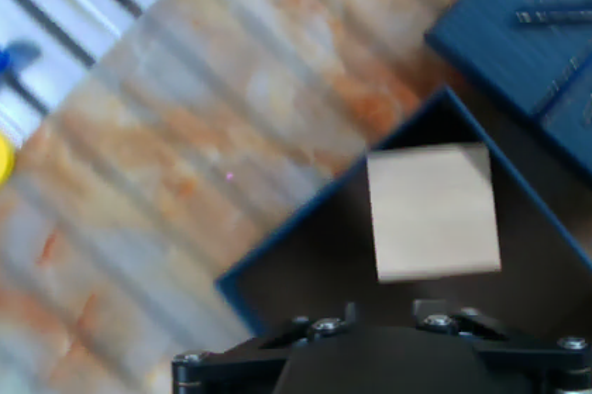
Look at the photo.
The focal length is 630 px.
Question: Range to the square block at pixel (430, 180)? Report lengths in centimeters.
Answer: About 30.9 centimeters.

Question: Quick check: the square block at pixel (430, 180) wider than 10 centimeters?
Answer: No.

